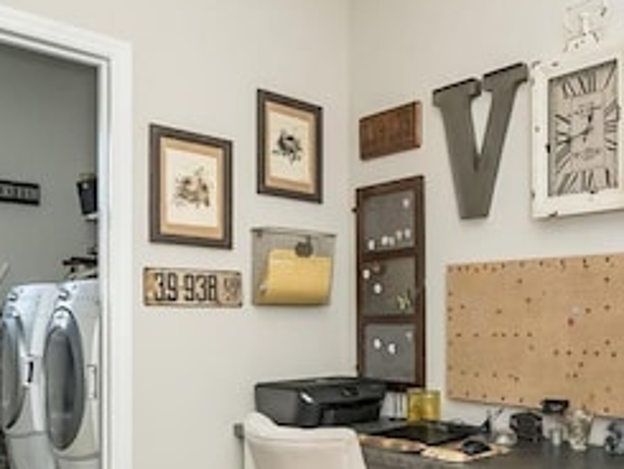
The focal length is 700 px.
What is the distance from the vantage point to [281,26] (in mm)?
3158

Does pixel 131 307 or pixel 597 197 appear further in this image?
pixel 131 307

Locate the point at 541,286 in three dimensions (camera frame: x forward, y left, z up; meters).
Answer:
(2.30, -0.78, -0.17)

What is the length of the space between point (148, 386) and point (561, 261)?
152 cm

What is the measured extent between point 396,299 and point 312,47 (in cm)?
116

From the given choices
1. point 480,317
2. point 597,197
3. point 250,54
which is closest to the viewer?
point 597,197

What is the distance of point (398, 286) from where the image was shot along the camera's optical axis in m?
2.93

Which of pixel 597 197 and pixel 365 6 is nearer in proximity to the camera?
pixel 597 197

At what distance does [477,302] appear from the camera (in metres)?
2.53

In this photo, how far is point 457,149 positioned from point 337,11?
104 centimetres

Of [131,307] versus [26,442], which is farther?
[26,442]

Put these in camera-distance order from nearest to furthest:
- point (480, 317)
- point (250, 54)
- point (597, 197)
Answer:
point (597, 197)
point (480, 317)
point (250, 54)

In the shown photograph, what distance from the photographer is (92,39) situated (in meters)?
2.71

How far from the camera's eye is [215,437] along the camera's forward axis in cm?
282

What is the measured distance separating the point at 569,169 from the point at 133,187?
151cm

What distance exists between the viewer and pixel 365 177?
3.17m

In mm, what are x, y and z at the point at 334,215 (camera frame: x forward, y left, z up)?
(3202, -127, 78)

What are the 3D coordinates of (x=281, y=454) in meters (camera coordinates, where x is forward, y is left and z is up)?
(1.88, 0.07, -0.58)

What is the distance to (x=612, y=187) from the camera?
2.08 meters

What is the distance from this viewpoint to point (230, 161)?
293 cm

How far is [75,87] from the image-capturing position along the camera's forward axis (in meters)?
4.69

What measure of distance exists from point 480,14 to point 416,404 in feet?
4.90

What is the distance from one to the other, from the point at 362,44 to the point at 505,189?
1102 millimetres
